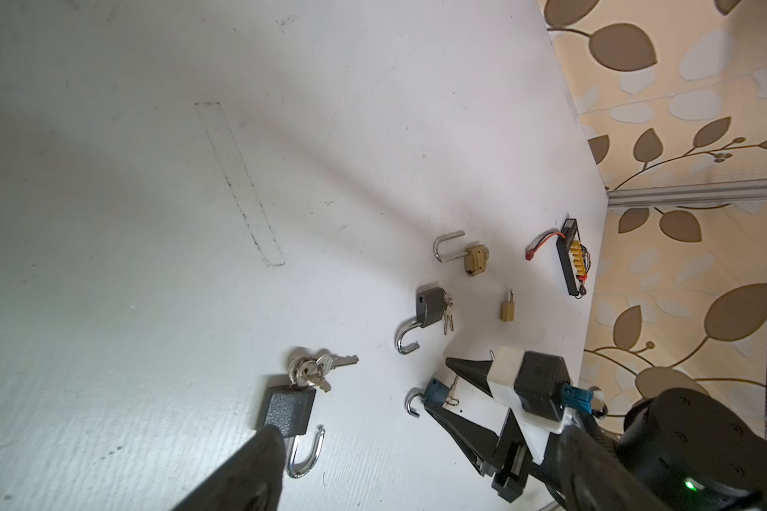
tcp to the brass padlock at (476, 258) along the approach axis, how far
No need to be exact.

Around 25 centimetres to go.

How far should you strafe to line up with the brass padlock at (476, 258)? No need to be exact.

6 centimetres to the right, approximately.

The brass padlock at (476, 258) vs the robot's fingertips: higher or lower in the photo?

The brass padlock at (476, 258) is higher in the photo.

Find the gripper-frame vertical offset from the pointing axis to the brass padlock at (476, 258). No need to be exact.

You'd move 5 centimetres down.

